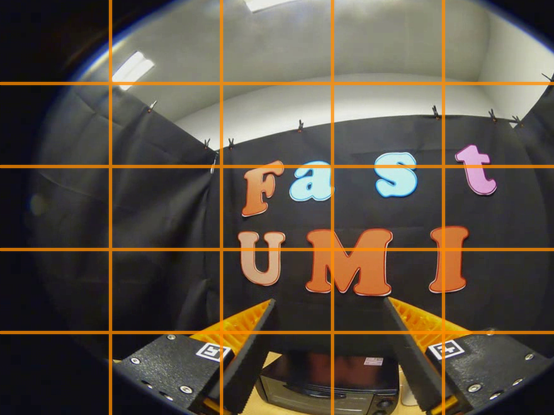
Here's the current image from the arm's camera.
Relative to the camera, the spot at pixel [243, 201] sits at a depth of 112 cm.
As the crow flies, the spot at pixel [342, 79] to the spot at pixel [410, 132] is 185 cm.
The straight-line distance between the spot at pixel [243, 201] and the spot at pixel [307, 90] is 196 cm.
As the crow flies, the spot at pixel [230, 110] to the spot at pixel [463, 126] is 281 cm.
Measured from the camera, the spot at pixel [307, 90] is 213 cm away.
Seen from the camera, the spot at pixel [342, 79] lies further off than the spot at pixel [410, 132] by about 121 cm.
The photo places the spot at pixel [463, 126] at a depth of 62 cm.
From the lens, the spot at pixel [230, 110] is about 264 cm away.
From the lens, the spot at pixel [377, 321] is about 59 cm away.
